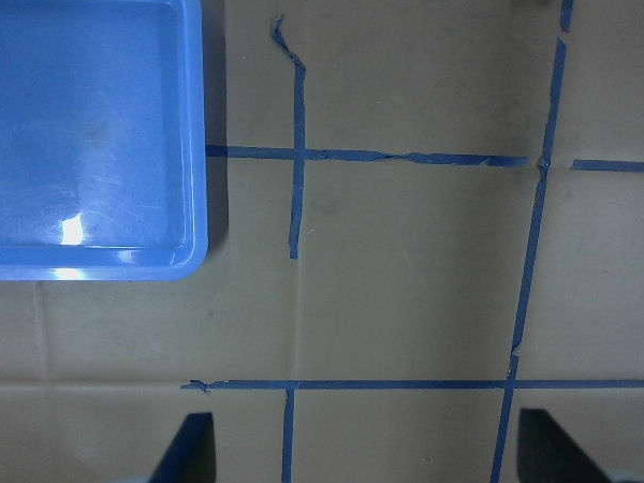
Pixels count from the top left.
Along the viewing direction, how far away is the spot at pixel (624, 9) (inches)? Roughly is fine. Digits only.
18

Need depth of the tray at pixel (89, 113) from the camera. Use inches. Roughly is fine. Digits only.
17

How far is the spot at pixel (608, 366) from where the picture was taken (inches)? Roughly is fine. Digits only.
21

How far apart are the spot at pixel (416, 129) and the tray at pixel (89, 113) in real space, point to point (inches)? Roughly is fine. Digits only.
12

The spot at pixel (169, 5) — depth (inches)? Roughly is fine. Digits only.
17

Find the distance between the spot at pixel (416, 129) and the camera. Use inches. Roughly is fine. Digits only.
18

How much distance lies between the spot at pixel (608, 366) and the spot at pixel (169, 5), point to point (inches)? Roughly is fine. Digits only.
22

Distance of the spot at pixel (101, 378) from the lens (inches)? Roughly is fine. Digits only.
20

